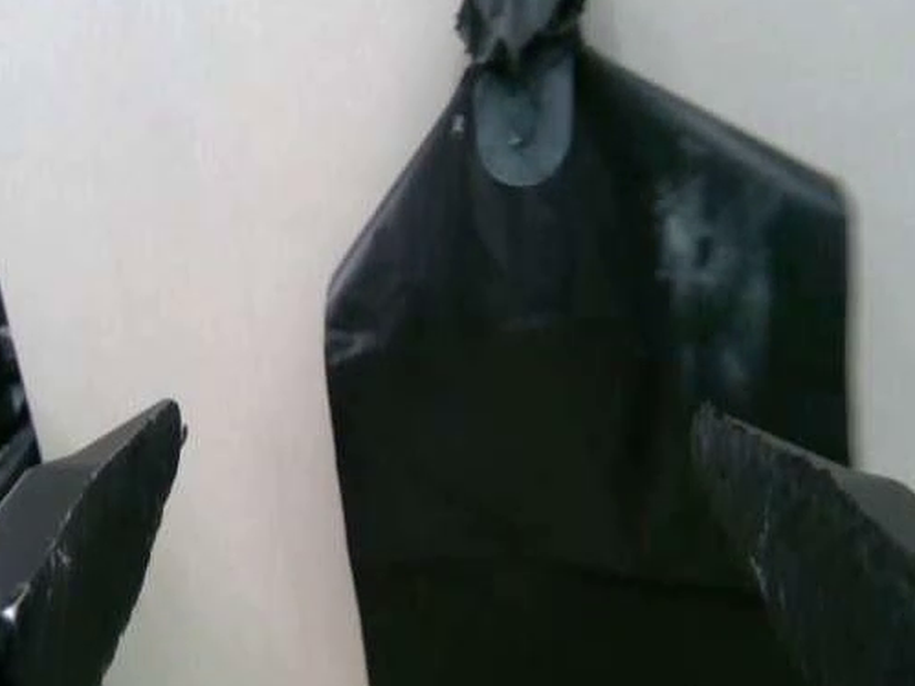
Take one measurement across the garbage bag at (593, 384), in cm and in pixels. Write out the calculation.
Real size: about 29.9 cm
Opposite edges: (329, 386), (844, 384)
Size in the image = sqrt((844 - 329)^2 + (386 - 384)^2) = 515 px
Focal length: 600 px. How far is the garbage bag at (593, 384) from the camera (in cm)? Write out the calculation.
Distance = focal length * real size / size in the image = 600 * 29.9 / 515 = 34.8 cm
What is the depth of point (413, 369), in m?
0.407
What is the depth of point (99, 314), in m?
0.574
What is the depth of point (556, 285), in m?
0.358
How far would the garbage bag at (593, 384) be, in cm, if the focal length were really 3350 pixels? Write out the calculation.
Distance = focal length * real size / size in the image = 3350 * 29.9 / 515 = 194.5 cm
